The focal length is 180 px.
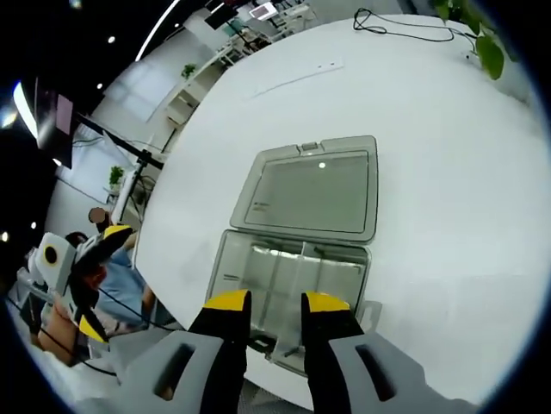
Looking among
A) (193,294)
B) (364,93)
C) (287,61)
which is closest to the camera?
(364,93)

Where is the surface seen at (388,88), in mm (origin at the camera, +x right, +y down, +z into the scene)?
(182, -198, 202)

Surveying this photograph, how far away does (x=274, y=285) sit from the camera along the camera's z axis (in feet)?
0.648

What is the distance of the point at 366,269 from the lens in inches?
4.48

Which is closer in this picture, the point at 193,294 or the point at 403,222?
the point at 403,222

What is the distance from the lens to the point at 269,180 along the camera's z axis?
229mm

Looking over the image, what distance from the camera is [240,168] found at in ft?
1.047

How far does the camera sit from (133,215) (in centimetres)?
177.8

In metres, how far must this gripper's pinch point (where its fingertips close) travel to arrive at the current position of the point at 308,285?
0.056

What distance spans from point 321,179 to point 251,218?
92mm

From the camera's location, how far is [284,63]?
437mm

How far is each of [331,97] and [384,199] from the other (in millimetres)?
209

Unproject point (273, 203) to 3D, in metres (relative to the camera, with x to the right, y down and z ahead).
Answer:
(-0.003, -0.008, 0.208)

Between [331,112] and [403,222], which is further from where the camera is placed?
[331,112]

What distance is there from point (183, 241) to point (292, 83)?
16.96 inches

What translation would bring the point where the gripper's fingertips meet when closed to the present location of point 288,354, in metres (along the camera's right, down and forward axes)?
(0.008, 0.075, 0.009)

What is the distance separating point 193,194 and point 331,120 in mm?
327

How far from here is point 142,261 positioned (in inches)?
18.38

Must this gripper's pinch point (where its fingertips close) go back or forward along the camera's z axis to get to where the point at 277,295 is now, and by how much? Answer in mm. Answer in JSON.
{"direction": "forward", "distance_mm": 64}

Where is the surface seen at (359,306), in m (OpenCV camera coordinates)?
(0.059, 0.068, 0.106)

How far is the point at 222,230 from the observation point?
0.283m

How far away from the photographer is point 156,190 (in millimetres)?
607

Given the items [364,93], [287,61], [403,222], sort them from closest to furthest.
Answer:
1. [403,222]
2. [364,93]
3. [287,61]

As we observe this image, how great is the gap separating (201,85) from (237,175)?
3807mm

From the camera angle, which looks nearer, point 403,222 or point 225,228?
point 403,222

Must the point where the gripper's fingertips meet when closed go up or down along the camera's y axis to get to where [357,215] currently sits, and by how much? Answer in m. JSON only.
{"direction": "up", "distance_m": 0.058}

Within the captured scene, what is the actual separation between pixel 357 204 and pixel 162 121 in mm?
5270
